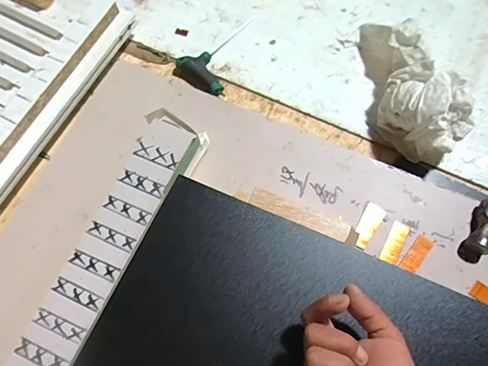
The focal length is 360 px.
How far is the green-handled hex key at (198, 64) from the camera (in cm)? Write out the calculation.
Endpoints: (252, 18), (218, 96)
Real span ≈ 11.3 cm
Apparent span = √((252 - 218)² + (96 - 18)²) = 85 px
Depth = focal length × real span / apparent span = 360 × 11.3 / 85 = 47.9 cm
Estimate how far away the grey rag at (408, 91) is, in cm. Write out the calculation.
Endpoints: (411, 18), (411, 161)
Real span ≈ 17.1 cm
Apparent span = 161 - 18 = 143 px
Depth = focal length × real span / apparent span = 360 × 17.1 / 143 = 43.0 cm
